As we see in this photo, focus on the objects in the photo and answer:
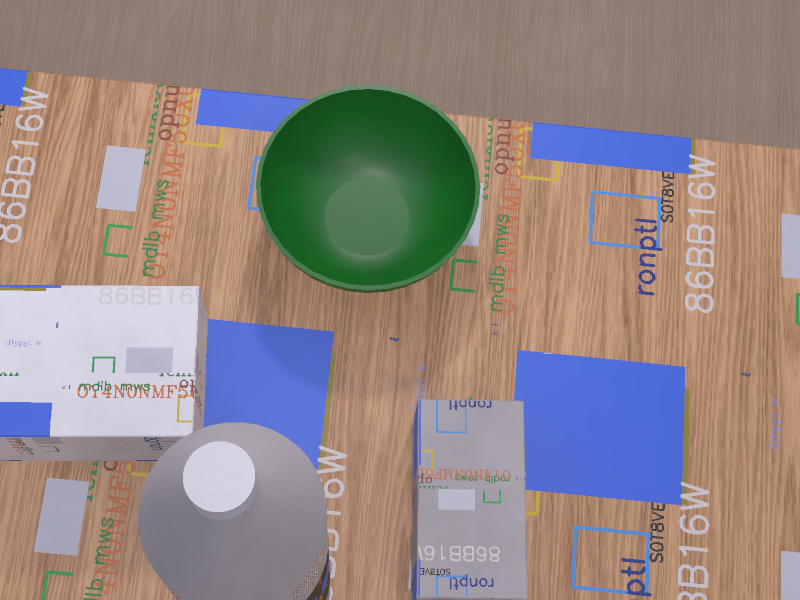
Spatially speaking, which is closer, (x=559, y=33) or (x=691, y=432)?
(x=691, y=432)

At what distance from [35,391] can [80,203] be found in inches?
6.44

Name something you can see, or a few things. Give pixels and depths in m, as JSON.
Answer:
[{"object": "bowl", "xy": [368, 188], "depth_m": 0.971}]

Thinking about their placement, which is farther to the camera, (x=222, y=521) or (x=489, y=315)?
(x=489, y=315)

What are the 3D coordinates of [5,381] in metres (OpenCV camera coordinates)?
(-0.238, 0.049, 0.854)

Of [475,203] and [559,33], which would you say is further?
[559,33]

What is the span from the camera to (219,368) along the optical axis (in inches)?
36.54

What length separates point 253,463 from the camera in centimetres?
62.0

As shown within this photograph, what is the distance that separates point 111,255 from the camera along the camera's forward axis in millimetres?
952

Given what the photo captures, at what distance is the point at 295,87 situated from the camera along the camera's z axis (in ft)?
5.835

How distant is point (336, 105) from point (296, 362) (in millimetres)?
174

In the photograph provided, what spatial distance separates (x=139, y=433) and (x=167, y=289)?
9.2cm

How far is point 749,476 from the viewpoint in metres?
0.918

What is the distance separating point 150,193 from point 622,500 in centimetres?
37.7

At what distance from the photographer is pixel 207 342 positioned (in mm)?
934

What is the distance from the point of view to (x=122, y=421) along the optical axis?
2.785 ft

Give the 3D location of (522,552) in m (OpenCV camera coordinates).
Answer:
(0.071, 0.146, 0.818)

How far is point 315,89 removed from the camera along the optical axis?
1779 millimetres
